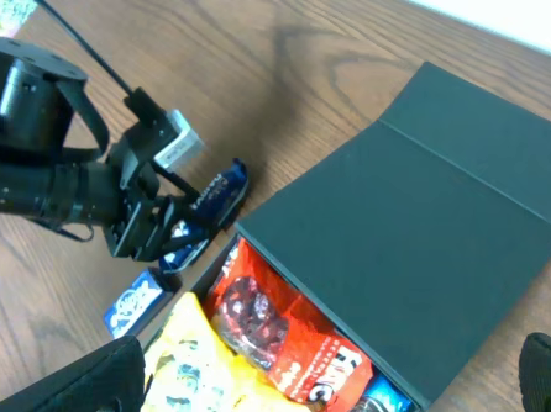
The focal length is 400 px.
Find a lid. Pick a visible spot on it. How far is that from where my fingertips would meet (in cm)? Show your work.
Where the fingertips would meet: at (325, 367), depth ≈ 9.5 cm
Lid: at (413, 233), depth ≈ 32.6 cm
Ahead = object depth - fingertip depth = 32.6 - 9.5 = 23.1 cm
Right of the fingertips ≈ 7.1 cm
Down from the fingertips ≈ -2.4 cm
Distance = √(ahead² + right² + down²) = √(23.1² + 7.1² + (-2.4)²) = 24.3 cm
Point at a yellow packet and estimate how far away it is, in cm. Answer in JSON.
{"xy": [213, 400], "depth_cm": 31.2}
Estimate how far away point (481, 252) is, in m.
0.314
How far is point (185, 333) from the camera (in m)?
0.328
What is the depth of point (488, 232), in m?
0.325
